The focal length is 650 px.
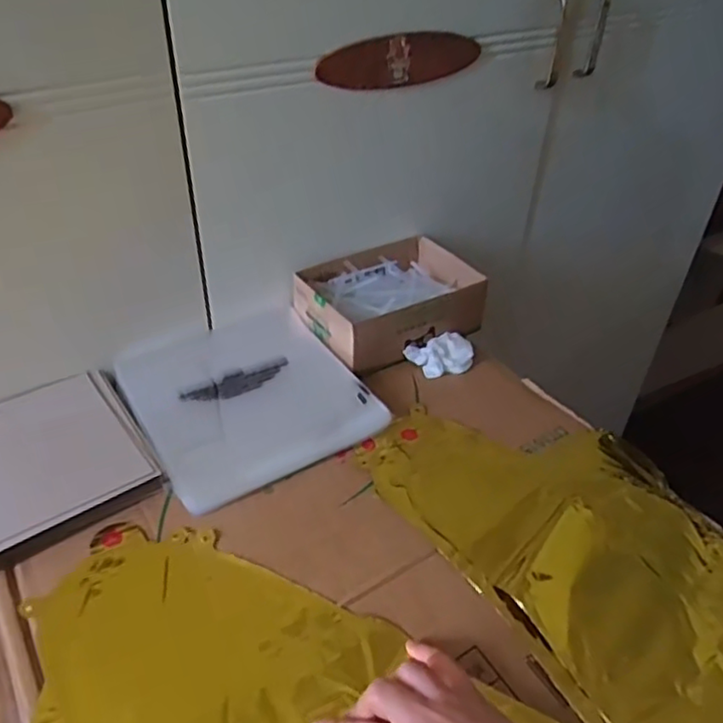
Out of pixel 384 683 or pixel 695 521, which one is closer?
pixel 384 683

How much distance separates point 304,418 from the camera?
24.54 inches

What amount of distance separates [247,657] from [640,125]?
1.04m

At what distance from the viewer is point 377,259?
0.79 meters

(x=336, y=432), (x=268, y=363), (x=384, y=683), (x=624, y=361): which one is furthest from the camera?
(x=624, y=361)

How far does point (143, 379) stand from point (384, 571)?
316 millimetres

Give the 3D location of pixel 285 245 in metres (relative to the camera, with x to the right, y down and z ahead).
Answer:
(-0.089, -0.136, 0.760)

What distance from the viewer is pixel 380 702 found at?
38.8cm

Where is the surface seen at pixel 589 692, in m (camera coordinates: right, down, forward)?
(0.154, 0.224, 0.439)

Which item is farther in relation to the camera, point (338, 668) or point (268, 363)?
point (268, 363)

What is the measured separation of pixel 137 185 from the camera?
699 mm

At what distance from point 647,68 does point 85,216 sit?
0.93 metres

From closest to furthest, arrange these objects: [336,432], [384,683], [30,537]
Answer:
[384,683]
[30,537]
[336,432]

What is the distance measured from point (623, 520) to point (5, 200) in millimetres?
649

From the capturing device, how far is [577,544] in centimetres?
51.9

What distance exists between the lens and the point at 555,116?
826 millimetres

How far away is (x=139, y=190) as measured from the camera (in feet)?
2.30

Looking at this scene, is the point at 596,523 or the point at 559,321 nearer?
the point at 596,523

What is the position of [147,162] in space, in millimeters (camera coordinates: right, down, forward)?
(-228, -212, 694)

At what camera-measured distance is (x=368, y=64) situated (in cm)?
64.0

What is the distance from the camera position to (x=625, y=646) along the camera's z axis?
46.0 centimetres

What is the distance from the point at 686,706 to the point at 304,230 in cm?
58.2

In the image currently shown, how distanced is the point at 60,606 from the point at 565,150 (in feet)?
3.47
